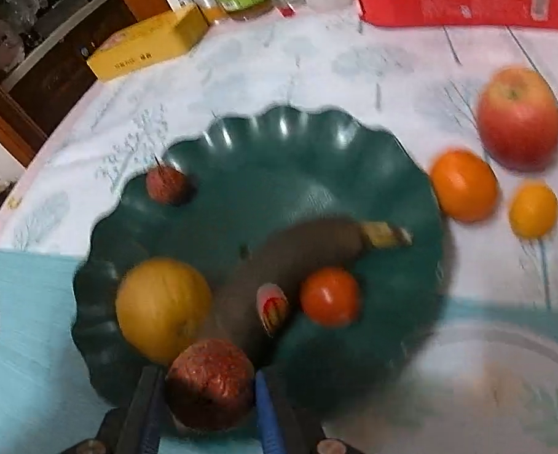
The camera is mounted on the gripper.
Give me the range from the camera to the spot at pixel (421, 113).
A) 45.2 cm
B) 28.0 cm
B
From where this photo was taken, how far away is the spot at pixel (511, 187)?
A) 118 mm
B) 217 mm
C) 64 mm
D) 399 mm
B
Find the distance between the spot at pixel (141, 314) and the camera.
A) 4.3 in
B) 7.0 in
B
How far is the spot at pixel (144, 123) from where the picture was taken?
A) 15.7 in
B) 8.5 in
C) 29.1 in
A
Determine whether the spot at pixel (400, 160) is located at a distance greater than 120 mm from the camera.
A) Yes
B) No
A
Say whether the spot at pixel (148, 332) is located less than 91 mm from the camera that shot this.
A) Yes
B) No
B
